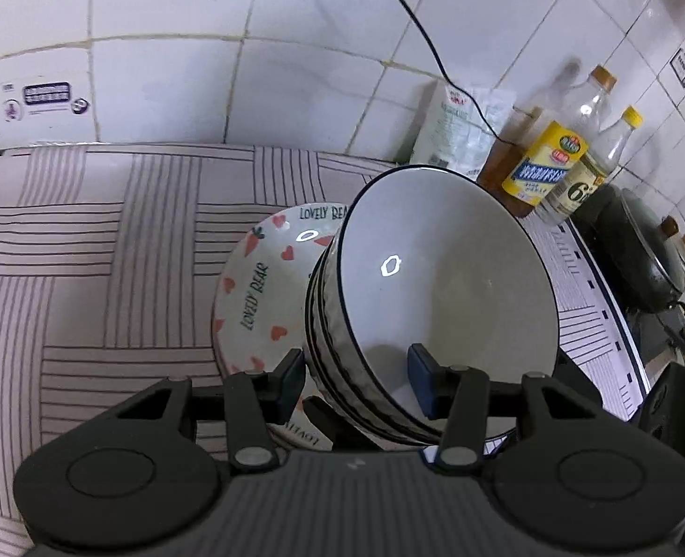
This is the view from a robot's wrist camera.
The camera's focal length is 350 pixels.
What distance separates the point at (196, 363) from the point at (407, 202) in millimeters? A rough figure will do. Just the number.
179
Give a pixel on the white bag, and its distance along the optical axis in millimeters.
(463, 124), 353 mm
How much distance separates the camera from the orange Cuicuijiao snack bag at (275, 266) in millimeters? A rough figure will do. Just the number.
Not in view
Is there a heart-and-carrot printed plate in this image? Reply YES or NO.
YES
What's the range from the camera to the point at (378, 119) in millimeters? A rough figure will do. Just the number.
381
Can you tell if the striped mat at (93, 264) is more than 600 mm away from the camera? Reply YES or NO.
NO
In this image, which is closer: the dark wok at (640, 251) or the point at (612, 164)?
point at (612, 164)
